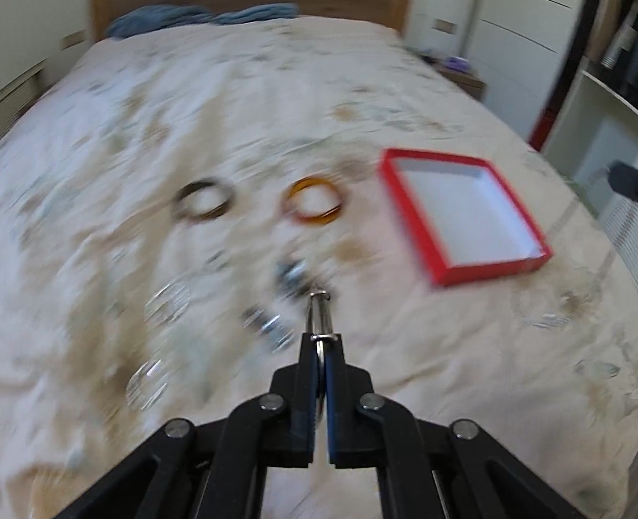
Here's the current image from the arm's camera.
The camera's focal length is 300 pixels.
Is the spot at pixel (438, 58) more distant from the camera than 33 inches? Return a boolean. true
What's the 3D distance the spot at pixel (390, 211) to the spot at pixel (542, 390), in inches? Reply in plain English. In the real scene, the spot at pixel (390, 211) and the spot at pixel (542, 390) are separated by 11.5 inches, point to point.
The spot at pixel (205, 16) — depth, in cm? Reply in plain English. The distance between the lens and the spot at pixel (205, 16) is 102.4 centimeters.
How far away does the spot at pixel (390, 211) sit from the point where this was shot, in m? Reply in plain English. From the viewpoint of this photo, the spot at pixel (390, 211) is 0.390 meters away.
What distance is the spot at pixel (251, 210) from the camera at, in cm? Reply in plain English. The distance from the camera to the spot at pixel (251, 210) is 36.4 centimeters.
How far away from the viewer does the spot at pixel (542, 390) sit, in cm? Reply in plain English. The spot at pixel (542, 390) lies at roughly 23.4 centimeters from the camera.
